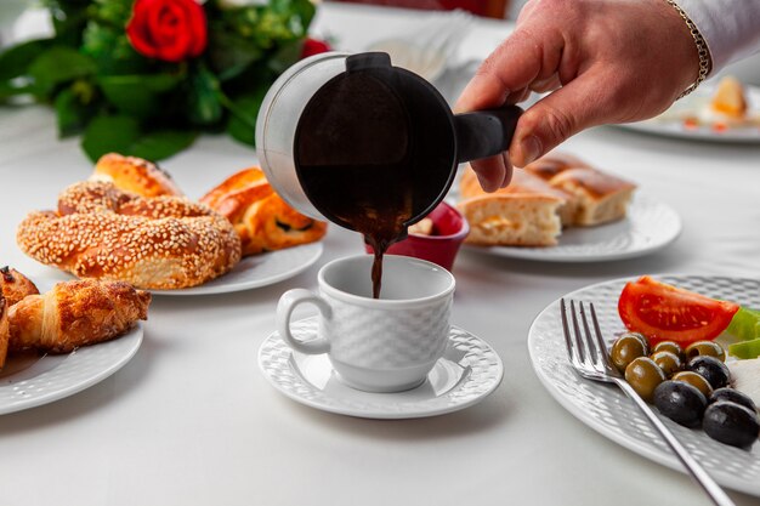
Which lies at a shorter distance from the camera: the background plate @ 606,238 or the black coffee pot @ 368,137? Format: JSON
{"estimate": "black coffee pot"}
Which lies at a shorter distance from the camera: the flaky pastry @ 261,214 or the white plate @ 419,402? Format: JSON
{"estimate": "white plate"}
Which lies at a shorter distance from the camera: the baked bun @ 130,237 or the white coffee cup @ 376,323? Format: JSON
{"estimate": "white coffee cup"}
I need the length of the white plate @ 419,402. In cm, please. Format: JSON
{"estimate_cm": 11.9}
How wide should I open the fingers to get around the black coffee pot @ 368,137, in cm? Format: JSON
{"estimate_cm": 8.8}
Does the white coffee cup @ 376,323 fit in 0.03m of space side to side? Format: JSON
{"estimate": false}
